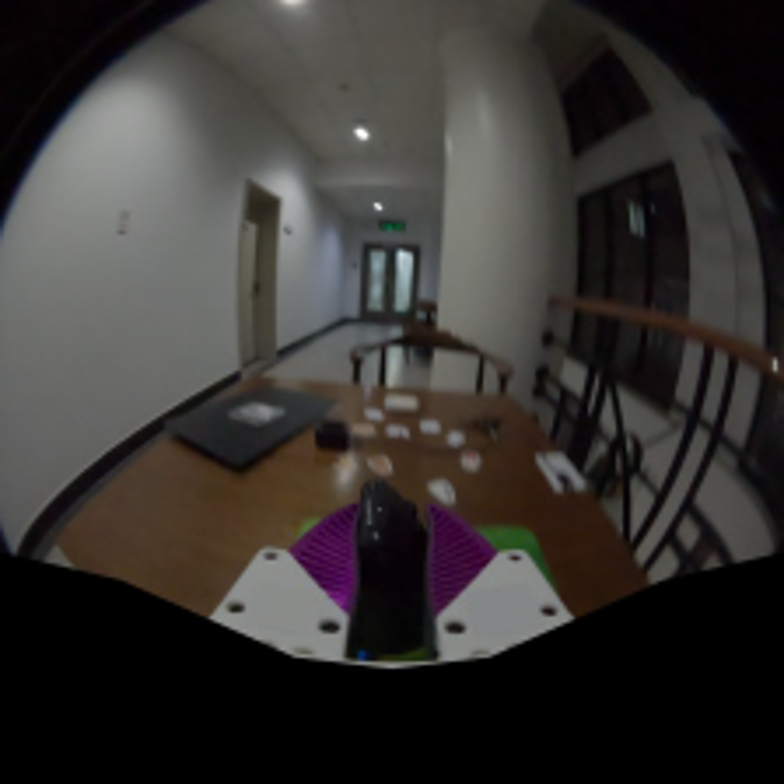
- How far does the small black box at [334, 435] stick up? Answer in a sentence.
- The small black box at [334, 435] stands 1.3 inches high.
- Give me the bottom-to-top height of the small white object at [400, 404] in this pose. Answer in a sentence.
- As it sits, the small white object at [400, 404] is 0.7 inches tall.
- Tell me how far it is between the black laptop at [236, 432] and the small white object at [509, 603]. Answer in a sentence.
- The black laptop at [236, 432] and the small white object at [509, 603] are 19.0 inches apart.
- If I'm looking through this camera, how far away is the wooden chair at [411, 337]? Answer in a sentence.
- The depth at the wooden chair at [411, 337] is 54.9 inches.
